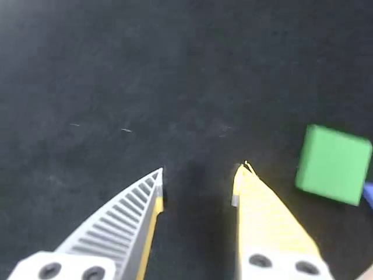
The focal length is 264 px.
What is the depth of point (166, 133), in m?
0.151
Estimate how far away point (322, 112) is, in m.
0.157
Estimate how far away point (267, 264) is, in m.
0.074
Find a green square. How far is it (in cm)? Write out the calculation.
Position in the image: (333, 164)
Edge pixels: (300, 155), (366, 173)
Apparent size = sqrt((366 - 300)**2 + (173 - 155)**2) = 68 px
Physical size ~ 3.7 cm
Distance = focal length * physical size / apparent size = 264 * 3.7 / 68 = 14.4 cm
